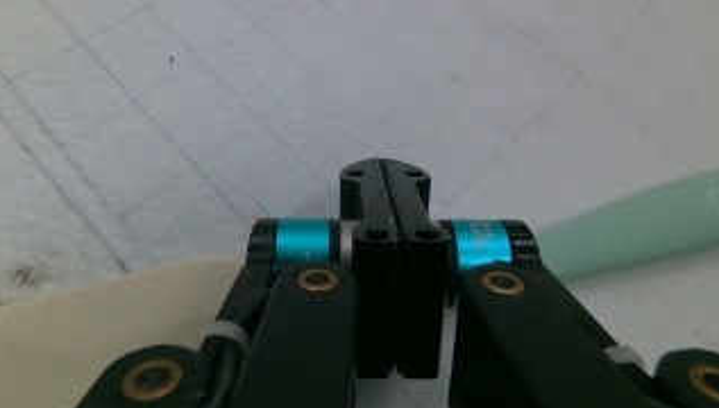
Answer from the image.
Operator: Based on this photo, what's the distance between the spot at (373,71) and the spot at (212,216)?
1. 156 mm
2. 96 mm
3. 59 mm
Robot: 3
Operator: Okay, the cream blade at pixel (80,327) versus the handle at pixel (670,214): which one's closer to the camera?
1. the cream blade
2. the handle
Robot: 1
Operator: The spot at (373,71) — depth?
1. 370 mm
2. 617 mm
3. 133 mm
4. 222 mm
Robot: 3
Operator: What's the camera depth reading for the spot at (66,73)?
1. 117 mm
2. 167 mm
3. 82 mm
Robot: 1
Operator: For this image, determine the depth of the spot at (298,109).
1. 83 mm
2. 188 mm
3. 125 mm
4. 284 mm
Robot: 3
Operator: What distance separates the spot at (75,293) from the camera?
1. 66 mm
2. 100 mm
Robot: 2
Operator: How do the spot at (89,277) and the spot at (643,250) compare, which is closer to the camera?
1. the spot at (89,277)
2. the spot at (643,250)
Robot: 1
